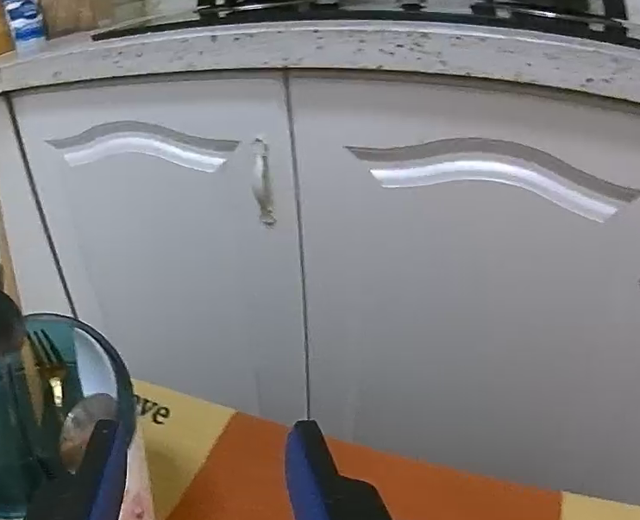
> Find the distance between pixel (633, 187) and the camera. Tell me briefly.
Its depth is about 46.5 cm.
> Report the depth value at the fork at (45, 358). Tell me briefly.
Roughly 28.0 cm from the viewpoint.
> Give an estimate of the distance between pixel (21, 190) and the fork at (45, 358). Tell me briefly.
Best guess: 57.6 cm.
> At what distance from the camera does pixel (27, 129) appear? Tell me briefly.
I'd say 69.9 cm.
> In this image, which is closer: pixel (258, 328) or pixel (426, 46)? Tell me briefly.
That would be pixel (426, 46).
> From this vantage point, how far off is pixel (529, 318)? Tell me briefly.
58.1 cm from the camera.
